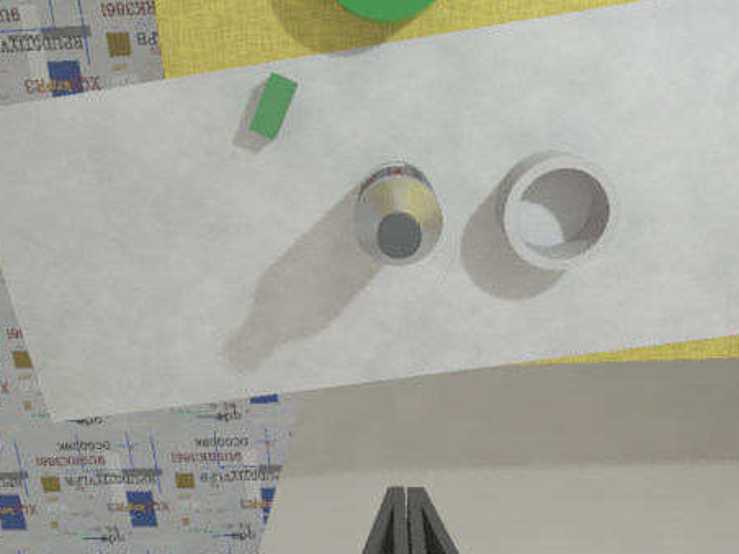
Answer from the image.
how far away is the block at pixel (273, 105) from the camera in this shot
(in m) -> about 0.534 meters
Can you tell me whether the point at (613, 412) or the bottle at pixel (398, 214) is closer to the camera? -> the bottle at pixel (398, 214)
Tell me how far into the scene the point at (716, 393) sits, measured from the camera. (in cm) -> about 126.2 centimeters
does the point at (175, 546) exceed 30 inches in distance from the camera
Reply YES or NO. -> YES
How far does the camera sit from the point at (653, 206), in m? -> about 0.572 meters
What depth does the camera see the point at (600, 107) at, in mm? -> about 549 millimeters
